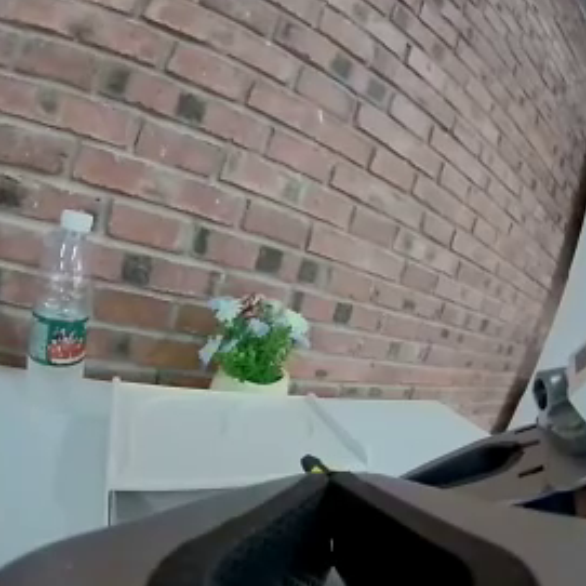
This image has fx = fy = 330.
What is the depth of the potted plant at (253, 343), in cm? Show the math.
Actual size ≈ 11.6 cm
Opposite edges: (207, 339), (295, 347)
Size in the image = √((295 - 207)² + (347 - 339)²) = 88 px
Distance = focal length · actual size / size in the image = 330 · 11.6 / 88 = 43.5 cm
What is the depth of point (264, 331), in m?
0.421
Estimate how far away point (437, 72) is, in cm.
58.3
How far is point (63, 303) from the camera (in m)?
0.292
